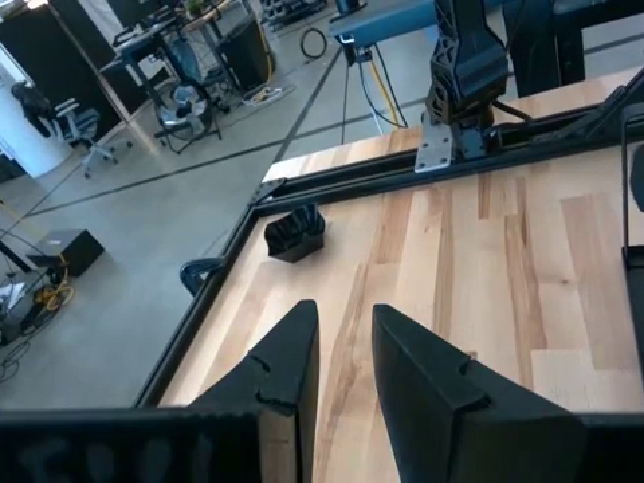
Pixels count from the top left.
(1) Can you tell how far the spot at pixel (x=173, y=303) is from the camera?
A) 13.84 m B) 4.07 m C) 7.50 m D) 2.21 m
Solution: D) 2.21 m
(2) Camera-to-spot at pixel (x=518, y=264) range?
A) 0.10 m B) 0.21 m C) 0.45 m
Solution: C) 0.45 m
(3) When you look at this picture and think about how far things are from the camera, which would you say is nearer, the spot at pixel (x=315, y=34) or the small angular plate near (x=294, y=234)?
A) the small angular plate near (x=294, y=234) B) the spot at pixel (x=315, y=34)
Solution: A) the small angular plate near (x=294, y=234)
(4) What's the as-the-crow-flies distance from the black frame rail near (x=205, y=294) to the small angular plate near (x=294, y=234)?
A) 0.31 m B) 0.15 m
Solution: B) 0.15 m
